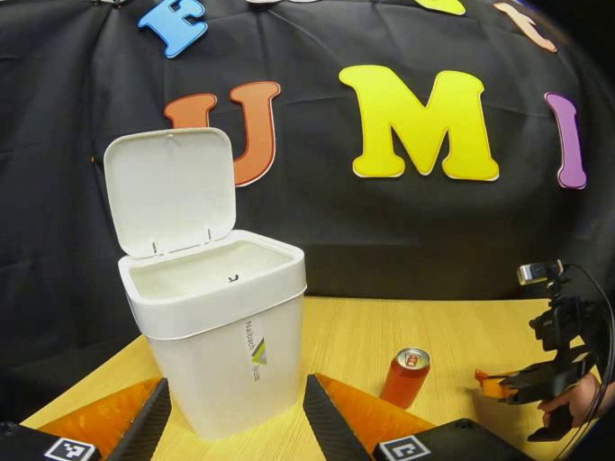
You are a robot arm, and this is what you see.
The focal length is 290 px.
How far is the surface at (323, 171) away from the surface at (67, 77)? -> It's about 32.4 in.
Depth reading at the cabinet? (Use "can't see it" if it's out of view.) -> can't see it
How far is the surface at (179, 255) from where the picture was taken? -> Depth: 15.4 in.
Along the viewing direction, how far away is the red pop can? (Use "can't see it" if it's out of view.) -> Somewhere near 14.1 in.
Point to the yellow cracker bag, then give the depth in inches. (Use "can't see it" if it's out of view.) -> can't see it
